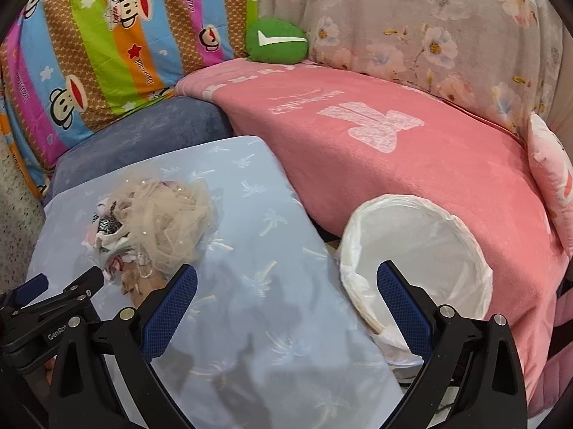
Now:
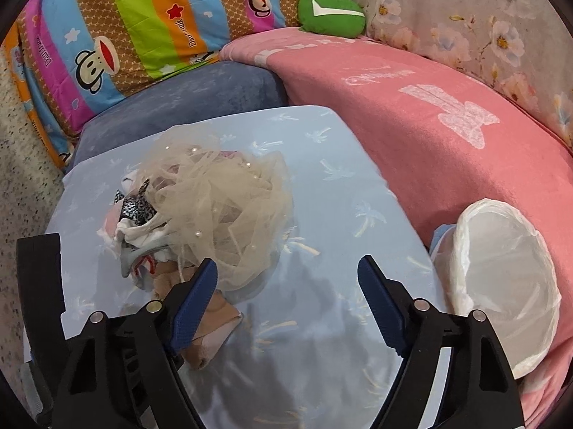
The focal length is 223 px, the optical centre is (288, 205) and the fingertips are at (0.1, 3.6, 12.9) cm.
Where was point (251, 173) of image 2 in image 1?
[182, 195]
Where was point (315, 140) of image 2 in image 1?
[240, 166]
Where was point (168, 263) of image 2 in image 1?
[132, 262]
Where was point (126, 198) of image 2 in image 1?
[100, 218]
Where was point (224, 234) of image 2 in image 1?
[164, 236]
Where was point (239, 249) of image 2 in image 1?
[172, 244]
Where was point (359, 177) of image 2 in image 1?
[269, 191]
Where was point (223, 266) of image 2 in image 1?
[162, 254]
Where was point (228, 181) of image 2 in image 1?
[165, 201]
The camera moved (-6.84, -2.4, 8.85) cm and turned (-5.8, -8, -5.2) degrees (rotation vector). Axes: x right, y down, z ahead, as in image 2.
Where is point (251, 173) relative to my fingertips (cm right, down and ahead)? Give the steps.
Same point in image 1: (182, 195)
Lens distortion: too large to triangulate
Estimated depth ≈ 19.5 cm
Right of the camera = (x − centre x) × depth ÷ focal length = (251 − 288) × 19.5 ÷ 223 = -3.2 cm
Down from the camera = (y − centre y) × depth ÷ focal length = (173 − 205) × 19.5 ÷ 223 = -2.8 cm
Offset = (right, down, depth) − fingertips = (-3.2, -2.8, 19.5) − (0.1, 3.6, 12.9) = (-3.3, -6.4, 6.6) cm
Between the fingers? no
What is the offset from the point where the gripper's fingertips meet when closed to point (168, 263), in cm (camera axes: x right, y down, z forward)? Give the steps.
Same point in image 1: (132, 262)
Lens distortion: too large to triangulate
Estimated depth ≈ 20.6 cm
Right of the camera ≈ -12.7 cm
Down from the camera ≈ 6.1 cm
Offset = (right, down, depth) − fingertips = (-12.7, 6.1, 20.6) − (0.1, 3.6, 12.9) = (-12.8, 2.5, 7.7) cm
Between the fingers? no
